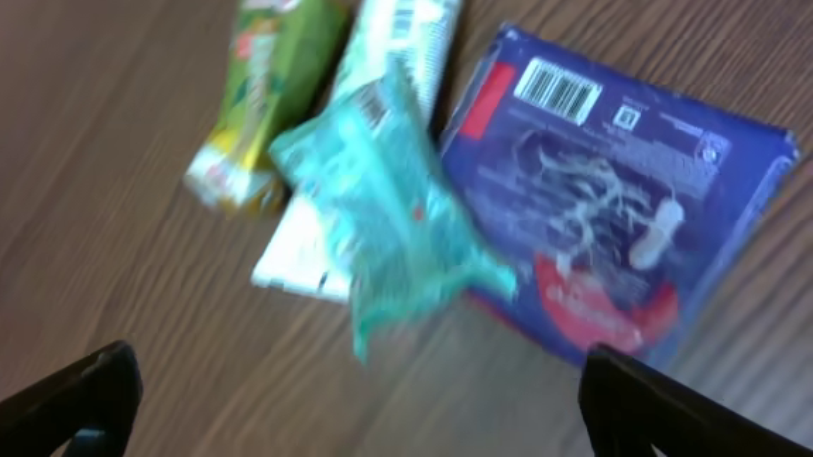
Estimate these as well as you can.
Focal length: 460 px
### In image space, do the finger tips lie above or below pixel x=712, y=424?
above

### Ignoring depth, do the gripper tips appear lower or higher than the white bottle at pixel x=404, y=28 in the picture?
lower

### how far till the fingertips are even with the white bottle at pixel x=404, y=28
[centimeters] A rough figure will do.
about 17 cm

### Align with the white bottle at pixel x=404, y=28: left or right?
right

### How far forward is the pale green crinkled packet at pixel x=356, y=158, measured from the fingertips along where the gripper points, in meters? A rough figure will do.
about 0.13 m

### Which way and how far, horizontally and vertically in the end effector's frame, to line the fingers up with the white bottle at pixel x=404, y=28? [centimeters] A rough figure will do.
right 2 cm and up 5 cm

